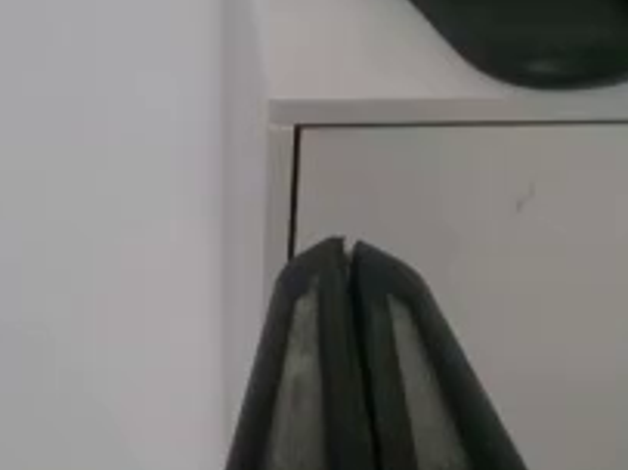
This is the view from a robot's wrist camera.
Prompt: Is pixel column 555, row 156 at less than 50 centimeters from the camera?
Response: yes

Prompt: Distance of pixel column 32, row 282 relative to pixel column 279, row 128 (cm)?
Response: 46.8

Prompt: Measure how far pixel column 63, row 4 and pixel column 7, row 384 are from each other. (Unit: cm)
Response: 34.3

